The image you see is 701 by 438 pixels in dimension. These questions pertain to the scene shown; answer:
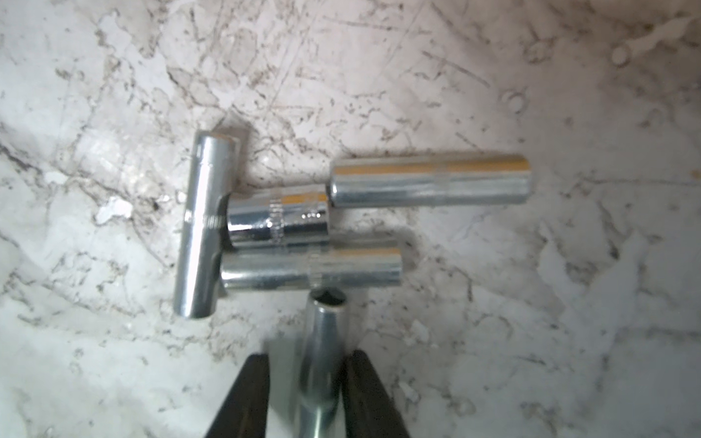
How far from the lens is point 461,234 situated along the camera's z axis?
9.7 cm

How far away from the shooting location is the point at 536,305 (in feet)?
0.335

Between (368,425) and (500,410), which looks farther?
(500,410)

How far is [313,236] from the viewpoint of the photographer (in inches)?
3.31

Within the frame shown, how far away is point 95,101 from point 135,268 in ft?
0.152

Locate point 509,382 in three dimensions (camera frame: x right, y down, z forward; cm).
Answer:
(4.4, 4.3, 10.6)

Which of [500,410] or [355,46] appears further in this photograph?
[500,410]

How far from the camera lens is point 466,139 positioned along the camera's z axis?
0.092 metres

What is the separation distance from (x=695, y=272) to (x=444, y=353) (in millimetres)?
69

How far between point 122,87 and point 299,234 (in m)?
0.063

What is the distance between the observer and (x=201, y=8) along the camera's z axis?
8.0 centimetres

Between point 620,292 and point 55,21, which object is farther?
point 620,292

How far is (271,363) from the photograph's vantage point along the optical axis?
100 mm

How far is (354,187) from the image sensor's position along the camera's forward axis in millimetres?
83

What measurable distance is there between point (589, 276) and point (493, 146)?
43 mm

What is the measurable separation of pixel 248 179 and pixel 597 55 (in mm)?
95

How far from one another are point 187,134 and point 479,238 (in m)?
0.085

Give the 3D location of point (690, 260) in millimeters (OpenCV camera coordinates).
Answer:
(89, 9, 102)

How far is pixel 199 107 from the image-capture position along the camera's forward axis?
8.5 centimetres

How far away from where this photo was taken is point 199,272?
8.5cm

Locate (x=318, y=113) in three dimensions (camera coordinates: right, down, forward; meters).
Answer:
(-0.009, -0.027, 0.088)
